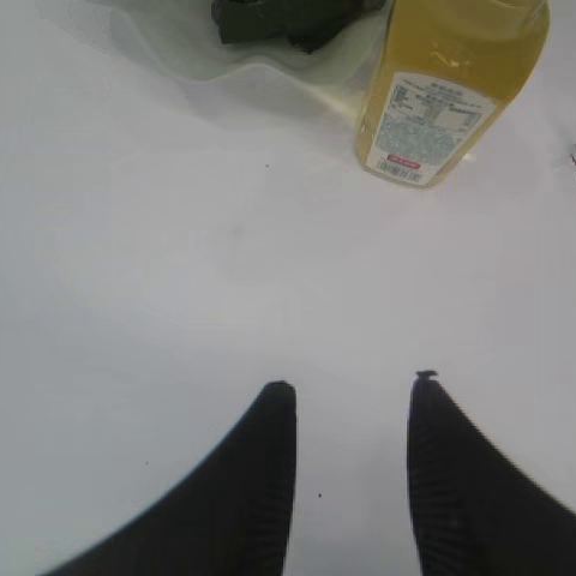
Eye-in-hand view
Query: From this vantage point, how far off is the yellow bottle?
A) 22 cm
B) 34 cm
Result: A
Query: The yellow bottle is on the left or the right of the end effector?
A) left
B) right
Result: B
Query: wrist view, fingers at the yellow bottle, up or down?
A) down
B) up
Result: B
